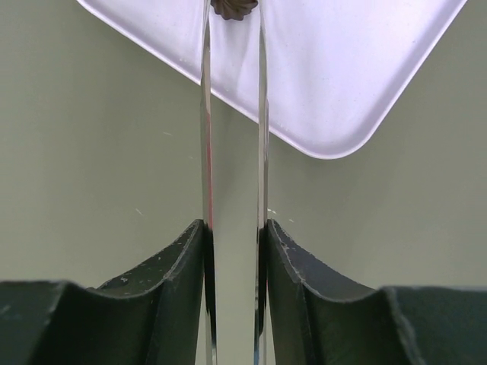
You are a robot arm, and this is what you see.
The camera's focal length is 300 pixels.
### If I push the tray seen at (344, 57) from its right side, will it move away from the centre or toward the centre of the photo?
1. toward the centre
2. away from the centre
1

### Pushing the tray seen at (344, 57) rightward: does that bring it nearer the image centre?
1. no
2. yes
1

